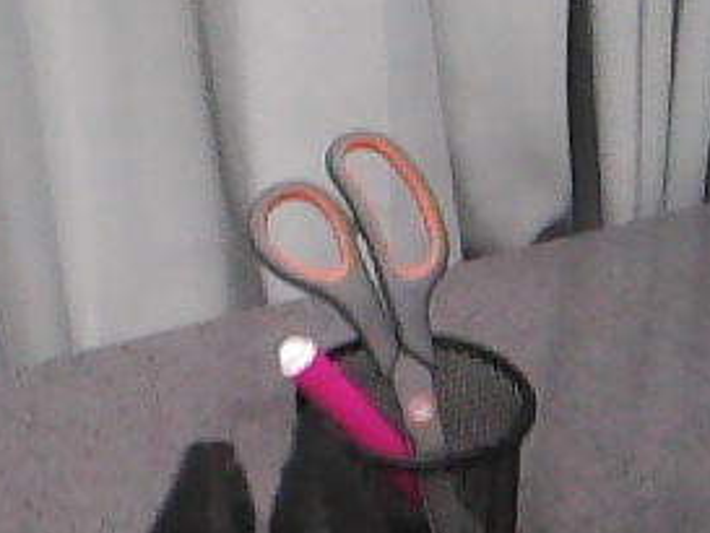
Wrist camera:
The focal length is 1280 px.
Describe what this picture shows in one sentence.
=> A black mesh holder containing grey and orange scissors and a bright pink stick-like object with a white end stands on a greyish surface in front of pale curtains.
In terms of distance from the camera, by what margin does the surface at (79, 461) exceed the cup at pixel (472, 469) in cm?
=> About 14.7 cm
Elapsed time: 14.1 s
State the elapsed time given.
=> 14.1 s
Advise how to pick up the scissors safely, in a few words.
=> Grip the handles and lift straight up.
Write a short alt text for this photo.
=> Scissors and a pink stick-like item in a black mesh holder.
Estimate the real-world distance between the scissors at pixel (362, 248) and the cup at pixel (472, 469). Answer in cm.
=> About 10.4 cm
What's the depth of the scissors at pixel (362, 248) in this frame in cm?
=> About 51.7 cm
